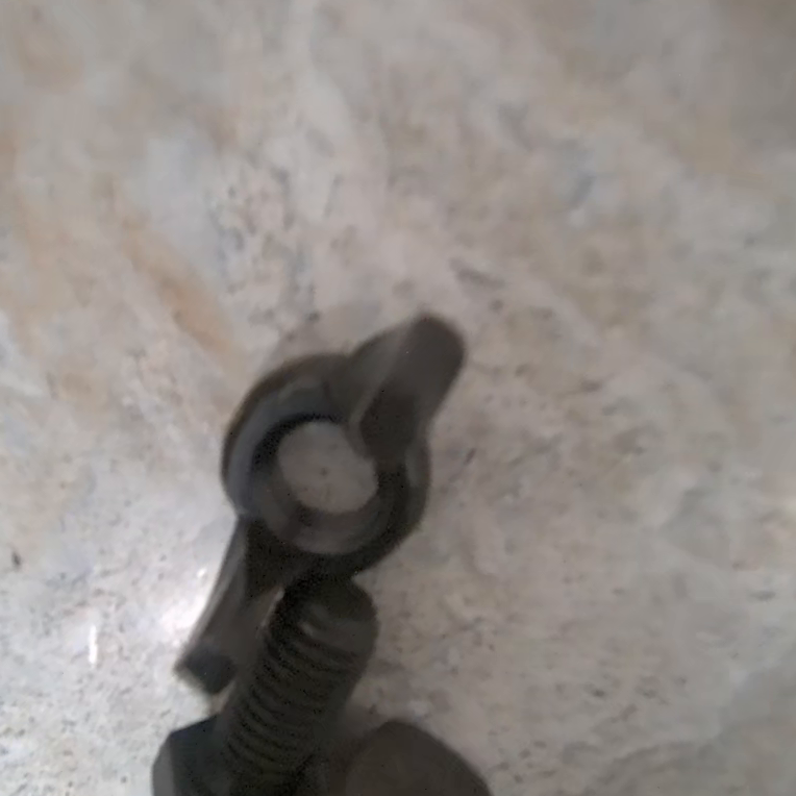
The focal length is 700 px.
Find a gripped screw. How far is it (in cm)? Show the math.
Location: (311, 665)
Edges: (251, 670), (339, 714)
Size in pixels = √((339 - 251)² + (714 - 670)²) = 98 px
Real size ≈ 1.0 cm
Depth = focal length × real size / size in pixels = 700 × 1.0 / 98 = 7.1 cm
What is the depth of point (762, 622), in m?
0.073
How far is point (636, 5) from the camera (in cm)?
5.5
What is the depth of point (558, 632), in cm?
7.9
